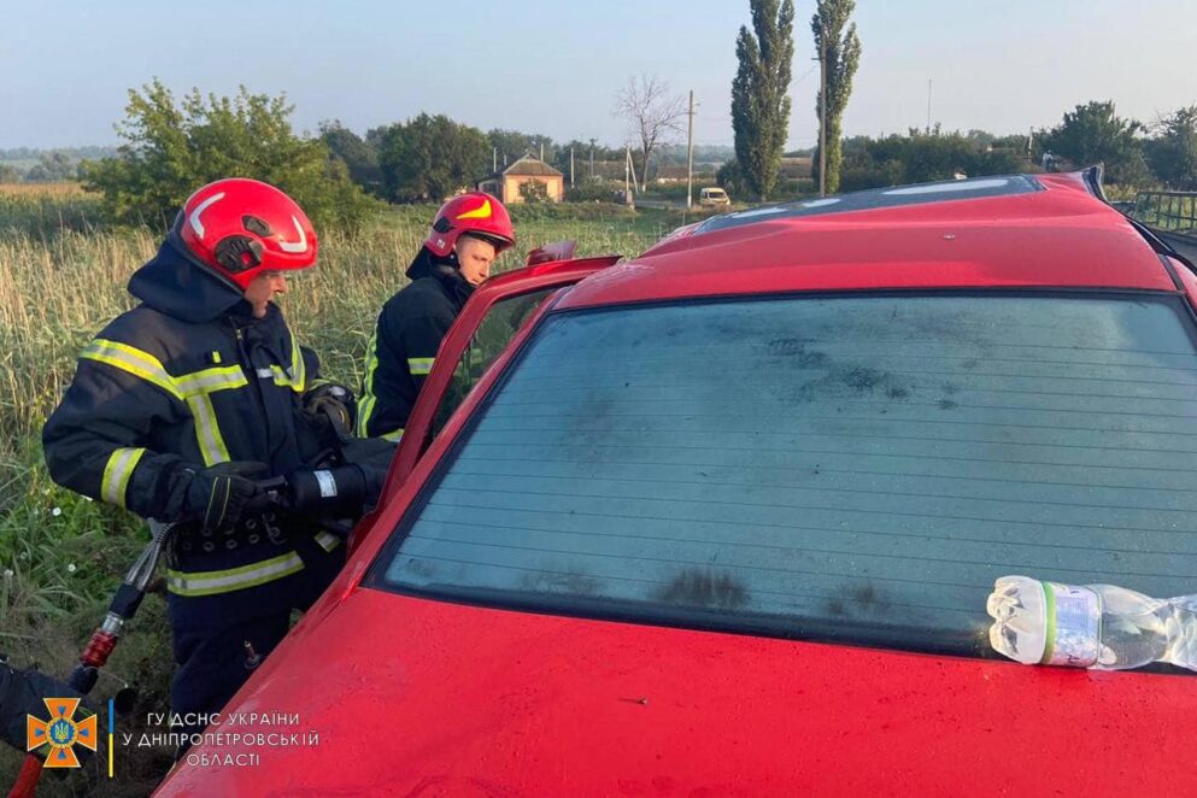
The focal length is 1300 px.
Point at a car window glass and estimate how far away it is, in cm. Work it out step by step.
Position in the image: (486, 348)
Edge pixels: (429, 439), (545, 288)
Apparent span = sqrt((545 - 429)^2 + (439 - 288)^2) = 190 px
Physical span: about 43.4 cm
Distance from the camera = focal length * physical span / apparent span = 1300 * 43.4 / 190 = 296.9 cm
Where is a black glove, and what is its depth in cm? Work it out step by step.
Position in the image: (226, 494)
Edge pixels: (187, 514), (268, 469)
Apparent span = sqrt((268 - 187)^2 + (514 - 469)^2) = 93 px
Physical span: about 18.2 cm
Distance from the camera = focal length * physical span / apparent span = 1300 * 18.2 / 93 = 254.4 cm
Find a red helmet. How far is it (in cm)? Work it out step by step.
Position in the image: (246, 229)
Edge pixels: (179, 215), (317, 245)
Apparent span = sqrt((317 - 179)^2 + (245 - 215)^2) = 141 px
Physical span: about 30.6 cm
Distance from the camera = focal length * physical span / apparent span = 1300 * 30.6 / 141 = 282.1 cm
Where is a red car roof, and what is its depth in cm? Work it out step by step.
Position in the image: (897, 251)
Edge pixels: (564, 299), (1138, 236)
Apparent span = sqrt((1138 - 564)^2 + (299 - 236)^2) = 577 px
Physical span: about 102.8 cm
Distance from the camera = focal length * physical span / apparent span = 1300 * 102.8 / 577 = 231.6 cm
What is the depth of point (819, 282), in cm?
222.2
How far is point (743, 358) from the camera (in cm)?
217.0
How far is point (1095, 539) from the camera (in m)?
1.839
